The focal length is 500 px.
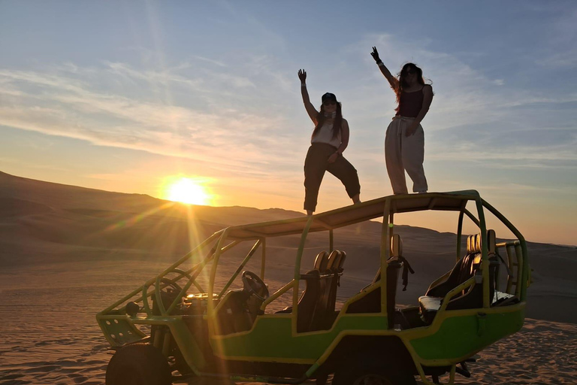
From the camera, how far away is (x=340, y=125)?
22.2 feet

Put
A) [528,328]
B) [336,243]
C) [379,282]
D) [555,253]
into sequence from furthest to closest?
[336,243]
[555,253]
[528,328]
[379,282]

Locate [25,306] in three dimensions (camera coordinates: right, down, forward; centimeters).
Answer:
(-695, 300, 1329)

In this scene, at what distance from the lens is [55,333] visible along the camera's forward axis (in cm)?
981

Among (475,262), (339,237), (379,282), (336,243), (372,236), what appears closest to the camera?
(379,282)

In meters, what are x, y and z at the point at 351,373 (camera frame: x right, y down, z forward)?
(0.55, 1.59, 4.43)

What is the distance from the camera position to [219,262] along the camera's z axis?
26734mm

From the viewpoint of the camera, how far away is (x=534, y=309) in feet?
57.0

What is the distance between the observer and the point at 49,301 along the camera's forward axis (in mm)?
14234

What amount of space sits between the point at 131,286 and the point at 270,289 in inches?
190

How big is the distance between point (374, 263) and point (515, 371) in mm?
21079

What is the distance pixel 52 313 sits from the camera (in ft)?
40.3

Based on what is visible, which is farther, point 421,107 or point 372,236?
point 372,236

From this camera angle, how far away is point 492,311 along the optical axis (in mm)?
4371

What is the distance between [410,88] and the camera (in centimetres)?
620

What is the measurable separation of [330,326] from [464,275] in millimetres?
1869

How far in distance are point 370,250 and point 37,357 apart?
2503 cm

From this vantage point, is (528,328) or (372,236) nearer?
(528,328)

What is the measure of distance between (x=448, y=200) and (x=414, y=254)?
26077 millimetres

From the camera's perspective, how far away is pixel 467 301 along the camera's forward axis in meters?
4.47

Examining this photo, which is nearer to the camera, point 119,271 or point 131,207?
point 119,271

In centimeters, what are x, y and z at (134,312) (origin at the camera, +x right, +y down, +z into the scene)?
(-178, 139, 583)

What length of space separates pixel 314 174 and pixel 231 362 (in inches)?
105
